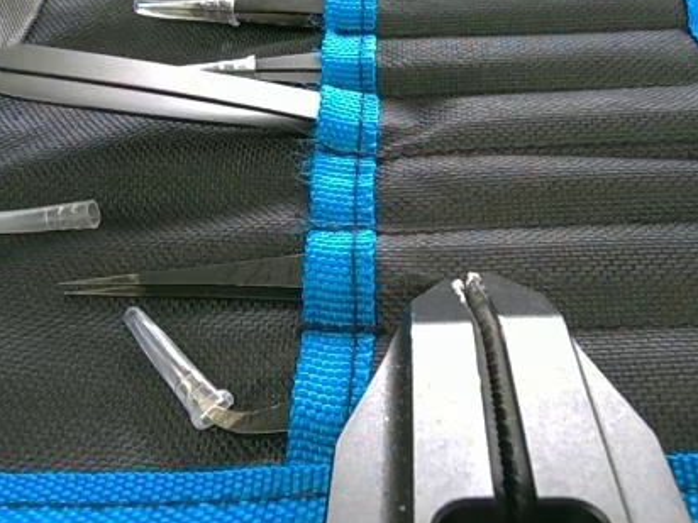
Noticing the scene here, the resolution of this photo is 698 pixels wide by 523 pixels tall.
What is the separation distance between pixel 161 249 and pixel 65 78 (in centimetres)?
3.6

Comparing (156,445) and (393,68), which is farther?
(393,68)

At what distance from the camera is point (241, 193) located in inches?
4.96

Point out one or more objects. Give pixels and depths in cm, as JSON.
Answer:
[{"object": "bare pointed tweezer", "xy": [173, 283], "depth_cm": 11.6}]

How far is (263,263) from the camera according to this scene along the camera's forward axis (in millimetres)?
115

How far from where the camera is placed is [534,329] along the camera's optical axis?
0.234 feet

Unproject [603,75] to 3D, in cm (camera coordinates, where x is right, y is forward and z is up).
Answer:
(5.5, 13.7, 4.0)

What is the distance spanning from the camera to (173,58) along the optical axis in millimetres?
154

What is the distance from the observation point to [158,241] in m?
0.12

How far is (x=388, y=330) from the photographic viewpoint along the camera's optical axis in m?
0.11

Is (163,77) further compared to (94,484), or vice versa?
(163,77)

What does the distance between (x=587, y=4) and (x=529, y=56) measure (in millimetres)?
26

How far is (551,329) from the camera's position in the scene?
0.233ft

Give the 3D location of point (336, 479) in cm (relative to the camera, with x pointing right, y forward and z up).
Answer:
(-0.1, 6.0, -2.0)

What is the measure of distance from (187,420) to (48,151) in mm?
64

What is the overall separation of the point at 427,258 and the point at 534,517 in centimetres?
6.4

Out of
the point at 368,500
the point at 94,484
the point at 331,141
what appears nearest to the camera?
the point at 368,500

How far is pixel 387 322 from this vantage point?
10.7 cm
